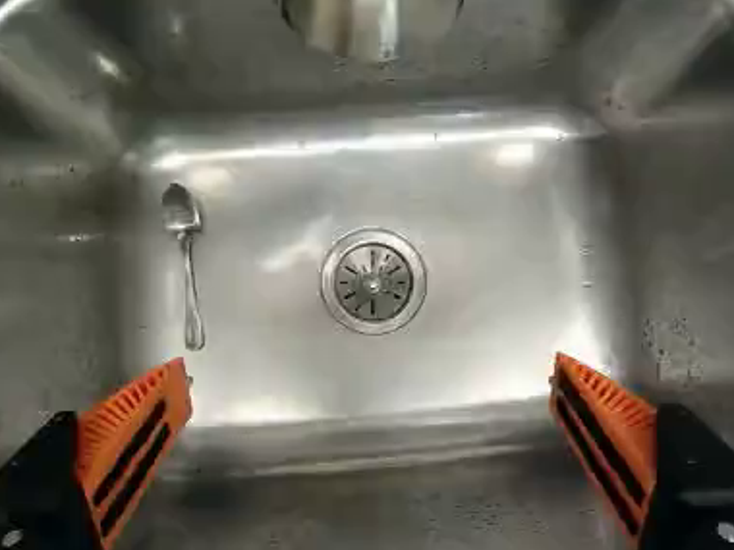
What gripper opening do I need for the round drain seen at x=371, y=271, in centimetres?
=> 11.4 cm.
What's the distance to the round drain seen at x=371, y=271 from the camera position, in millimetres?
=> 506 mm.
